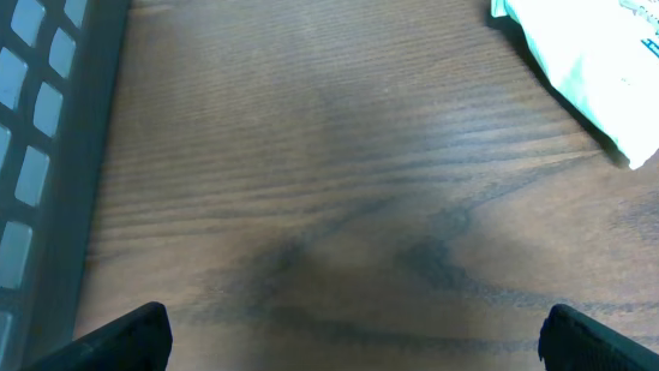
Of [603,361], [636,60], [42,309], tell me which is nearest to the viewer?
[603,361]

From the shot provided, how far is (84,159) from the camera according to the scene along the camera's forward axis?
0.738 ft

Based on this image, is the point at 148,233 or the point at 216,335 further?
the point at 148,233

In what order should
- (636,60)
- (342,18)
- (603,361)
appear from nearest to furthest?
(603,361) < (636,60) < (342,18)

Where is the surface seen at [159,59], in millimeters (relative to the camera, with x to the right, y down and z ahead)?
(-115, -86, 271)

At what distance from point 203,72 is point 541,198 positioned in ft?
0.705

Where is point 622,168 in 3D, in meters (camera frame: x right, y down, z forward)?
(0.143, -0.008, 0.181)

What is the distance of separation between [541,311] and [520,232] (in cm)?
3.6

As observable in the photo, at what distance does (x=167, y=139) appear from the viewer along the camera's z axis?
0.242 meters

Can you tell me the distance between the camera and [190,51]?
269 millimetres

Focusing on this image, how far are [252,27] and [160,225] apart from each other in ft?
0.470

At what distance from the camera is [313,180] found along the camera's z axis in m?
0.212

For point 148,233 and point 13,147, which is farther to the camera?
point 148,233

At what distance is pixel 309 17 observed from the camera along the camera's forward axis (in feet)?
0.853

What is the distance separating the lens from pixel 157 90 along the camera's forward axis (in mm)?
260

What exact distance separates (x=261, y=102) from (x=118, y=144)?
0.093 meters

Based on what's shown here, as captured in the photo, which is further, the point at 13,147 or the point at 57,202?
the point at 57,202

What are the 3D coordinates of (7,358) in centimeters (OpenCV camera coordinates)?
(-12.9, 7.0, 16.3)

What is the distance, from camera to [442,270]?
0.590ft

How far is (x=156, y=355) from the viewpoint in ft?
0.309

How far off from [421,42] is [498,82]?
5.3 centimetres

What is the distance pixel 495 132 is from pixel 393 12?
4.16 inches

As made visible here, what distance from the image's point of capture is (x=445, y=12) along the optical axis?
24.0 centimetres
